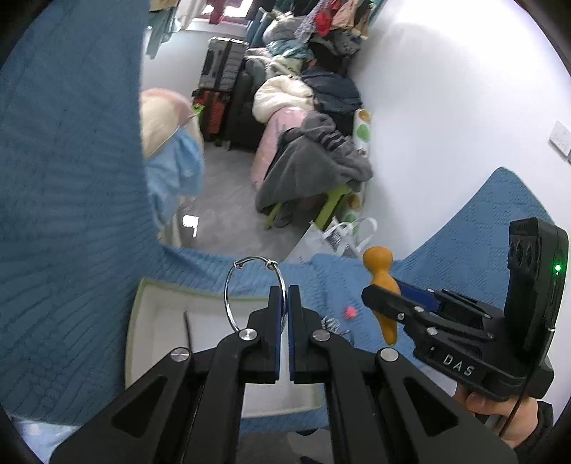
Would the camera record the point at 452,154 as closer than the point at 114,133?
No

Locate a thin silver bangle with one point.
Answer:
[246,264]

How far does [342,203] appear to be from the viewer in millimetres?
1073

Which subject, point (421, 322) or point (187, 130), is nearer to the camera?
point (421, 322)

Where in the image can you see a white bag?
[335, 236]

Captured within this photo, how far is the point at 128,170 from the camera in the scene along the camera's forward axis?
0.22 m

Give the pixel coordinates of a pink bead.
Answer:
[350,312]

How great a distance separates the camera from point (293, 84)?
3.388ft

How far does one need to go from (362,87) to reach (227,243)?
4.102 ft

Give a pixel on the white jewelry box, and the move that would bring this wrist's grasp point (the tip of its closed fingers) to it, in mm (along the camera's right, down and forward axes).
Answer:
[150,314], offset (-212, 91, 158)

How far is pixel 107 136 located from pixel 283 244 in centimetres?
99.9

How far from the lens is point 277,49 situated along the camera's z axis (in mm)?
1120

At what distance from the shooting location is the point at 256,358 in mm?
70

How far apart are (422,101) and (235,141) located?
129.9cm

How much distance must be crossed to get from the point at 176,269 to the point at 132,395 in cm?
39.2

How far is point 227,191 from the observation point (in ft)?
4.13

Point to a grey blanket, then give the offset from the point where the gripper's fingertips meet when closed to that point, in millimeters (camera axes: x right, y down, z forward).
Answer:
(314,168), offset (123, -297, 689)

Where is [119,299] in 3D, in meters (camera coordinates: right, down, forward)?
(-0.207, 0.081, 0.212)

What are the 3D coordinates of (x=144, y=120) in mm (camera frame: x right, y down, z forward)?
(-267, -224, 318)

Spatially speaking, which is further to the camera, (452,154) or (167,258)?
(452,154)

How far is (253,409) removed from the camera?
0.27m

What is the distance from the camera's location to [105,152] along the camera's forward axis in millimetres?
158

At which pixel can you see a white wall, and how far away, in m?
(446, 107), 0.569 m
